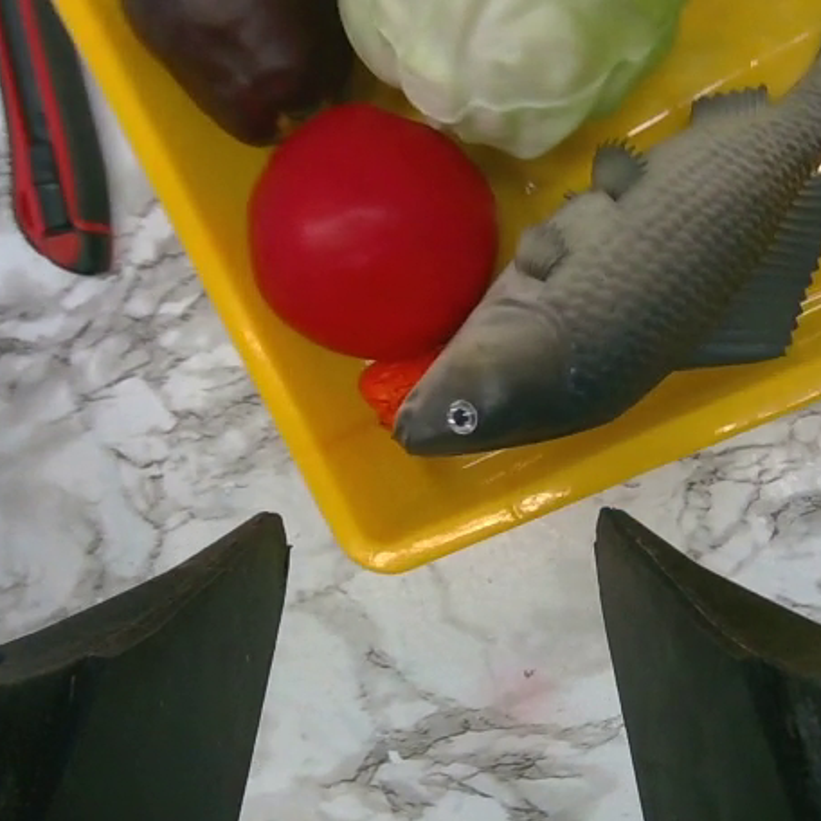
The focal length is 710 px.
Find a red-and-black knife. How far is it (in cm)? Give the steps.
Position in the image: (60, 193)
Edges: (9, 142), (94, 127)
Span in pixels = √((94 - 9)² + (142 - 127)²) = 86 px
Physical span ≈ 3.6 cm
Depth = focal length · physical span / span in pixels = 710 · 3.6 / 86 = 29.7 cm
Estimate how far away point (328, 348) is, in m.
0.237
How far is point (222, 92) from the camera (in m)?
0.232
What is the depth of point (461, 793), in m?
0.326
